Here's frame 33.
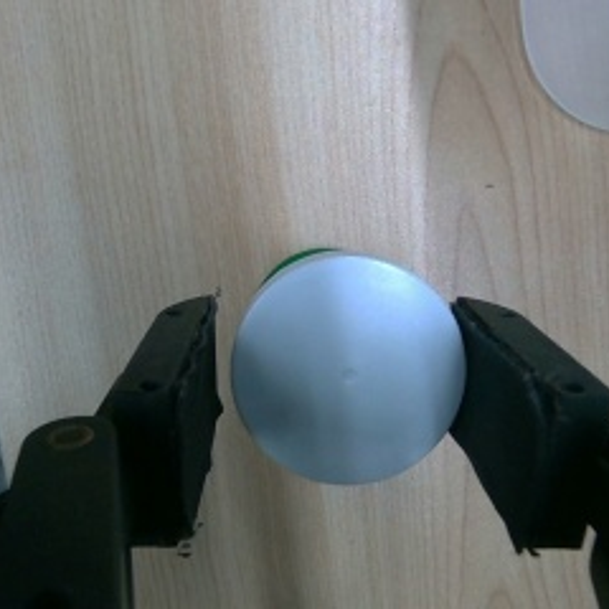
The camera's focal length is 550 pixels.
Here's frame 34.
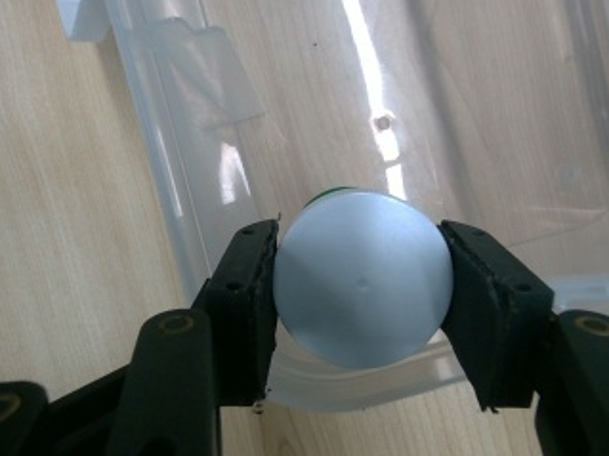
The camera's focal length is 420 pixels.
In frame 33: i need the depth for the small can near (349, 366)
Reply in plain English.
Maybe 87 millimeters.
